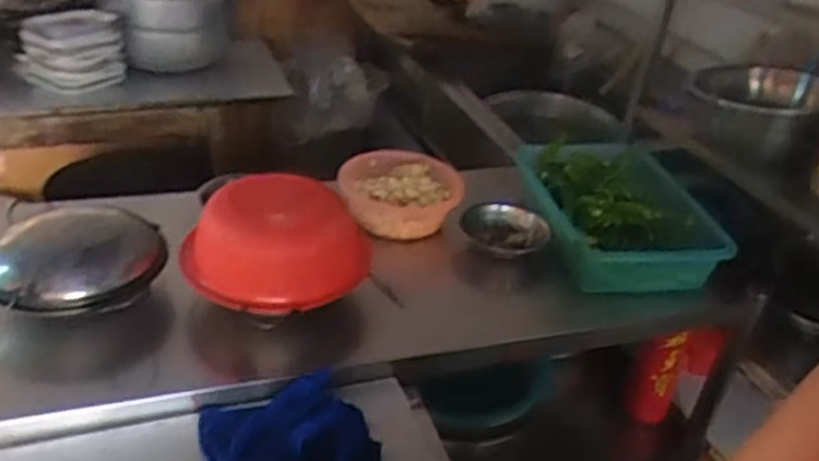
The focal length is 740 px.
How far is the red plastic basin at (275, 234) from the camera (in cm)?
102.7
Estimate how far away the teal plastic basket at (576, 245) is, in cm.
121.7
